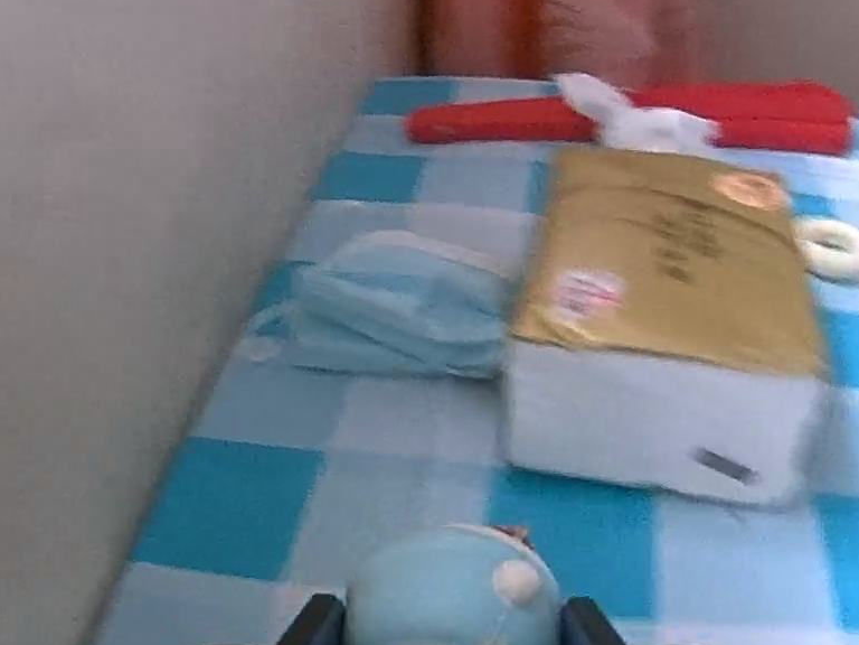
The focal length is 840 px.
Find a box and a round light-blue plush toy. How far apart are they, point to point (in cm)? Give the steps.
Box: at (666, 339), depth ≈ 23.1 cm
Round light-blue plush toy: at (449, 613), depth ≈ 13.6 cm
Gap across the image ≈ 8.1 cm
Depth gap = 23.1 - 13.6 = 9.5 cm
Distance = sqrt(gap across the image^2 + depth gap^2) = sqrt(8.1^2 + 9.5^2) = 12.5 cm
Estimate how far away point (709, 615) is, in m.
0.234
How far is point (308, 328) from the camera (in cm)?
30.6
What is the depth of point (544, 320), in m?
0.239
